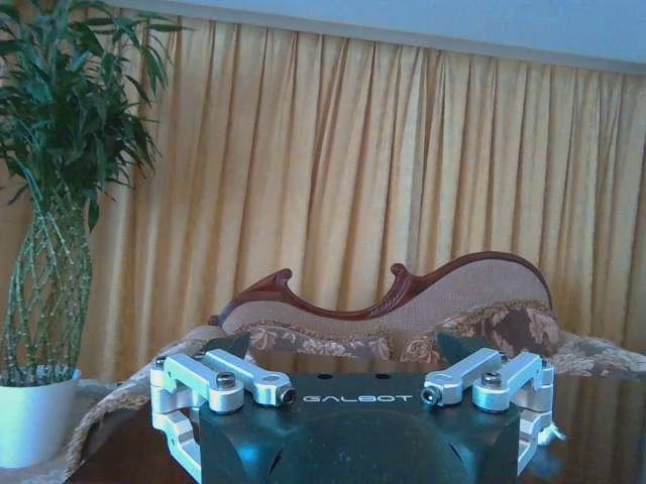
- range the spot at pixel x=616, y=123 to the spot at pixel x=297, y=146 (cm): 214.8
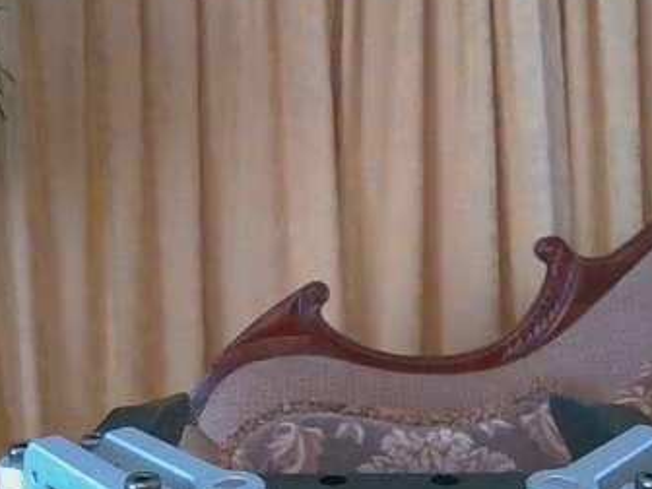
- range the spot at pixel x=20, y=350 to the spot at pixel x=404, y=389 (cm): 117.5
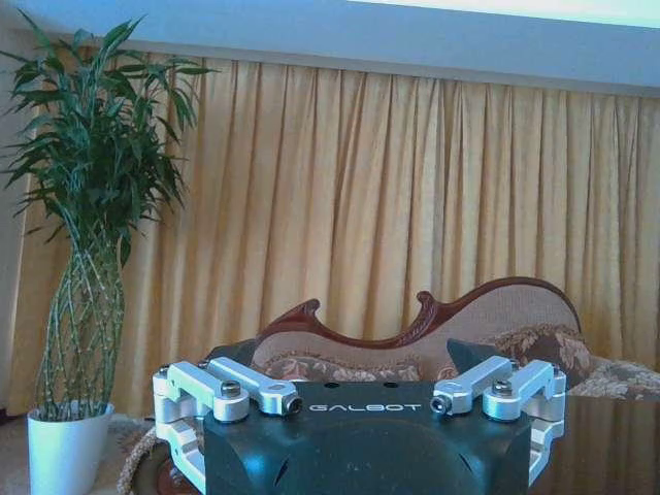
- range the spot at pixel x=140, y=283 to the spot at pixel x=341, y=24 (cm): 187.1
